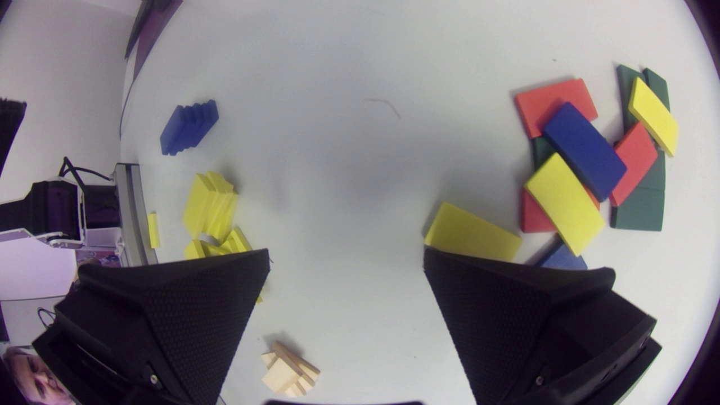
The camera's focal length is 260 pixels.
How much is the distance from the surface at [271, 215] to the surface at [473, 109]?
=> About 12.9 cm
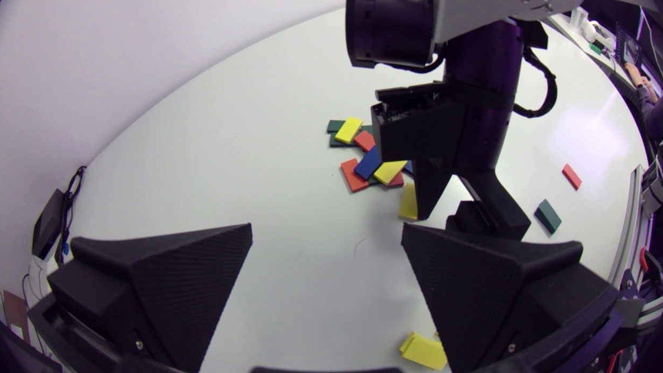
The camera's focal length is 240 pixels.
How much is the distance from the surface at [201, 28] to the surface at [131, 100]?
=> About 26.6 cm
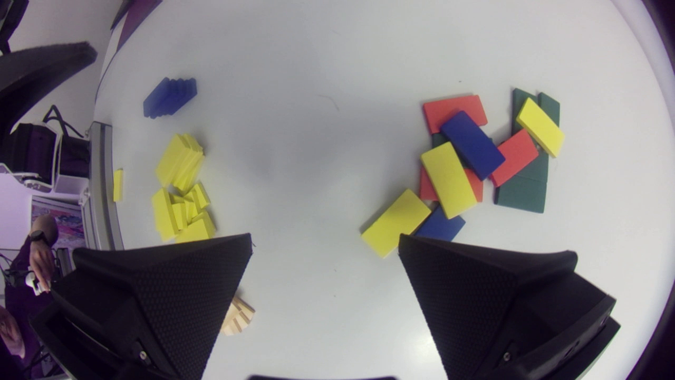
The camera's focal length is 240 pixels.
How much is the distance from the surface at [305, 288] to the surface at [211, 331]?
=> About 9.4 cm
